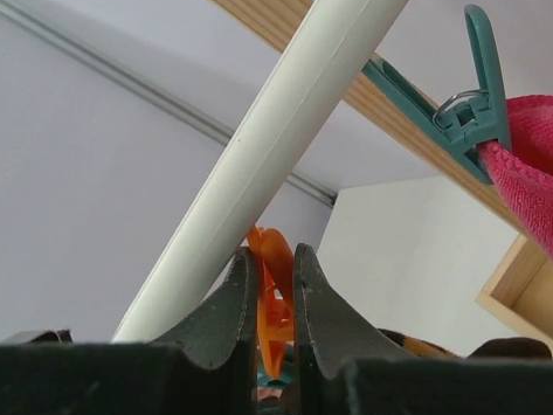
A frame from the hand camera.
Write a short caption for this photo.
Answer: A robot gripper holds an orange clip beside a white pole, with a teal clothespin gripping pink cloth nearby.
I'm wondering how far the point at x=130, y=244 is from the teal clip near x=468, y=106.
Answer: 82.0 centimeters
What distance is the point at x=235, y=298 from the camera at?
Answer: 10.0 centimeters
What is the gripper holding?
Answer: An orange plastic clip
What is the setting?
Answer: Indoors, with pale walls and light wood
